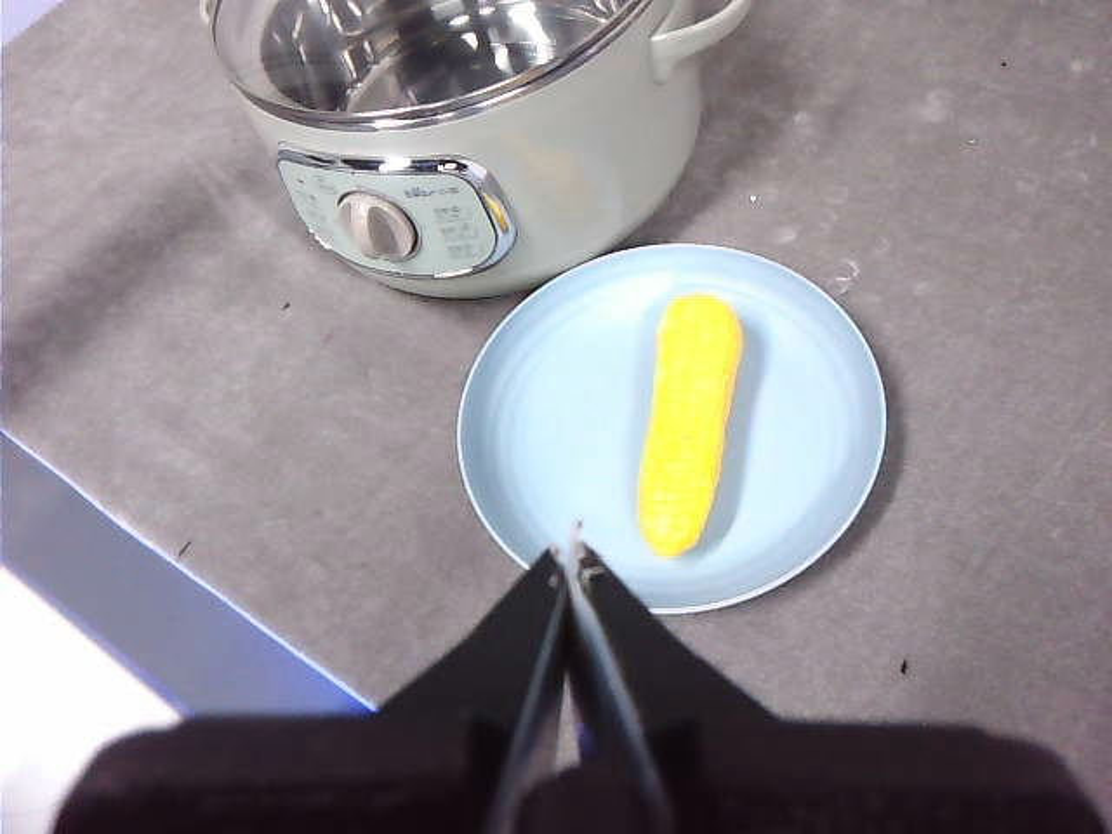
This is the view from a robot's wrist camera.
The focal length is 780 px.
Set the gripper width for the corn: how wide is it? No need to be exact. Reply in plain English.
It measures about 3 cm.
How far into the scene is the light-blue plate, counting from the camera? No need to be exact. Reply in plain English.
I'd say 41 cm.
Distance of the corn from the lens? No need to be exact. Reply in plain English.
It's roughly 37 cm from the lens.
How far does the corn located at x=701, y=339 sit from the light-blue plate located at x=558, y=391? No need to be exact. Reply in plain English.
About 8 cm.
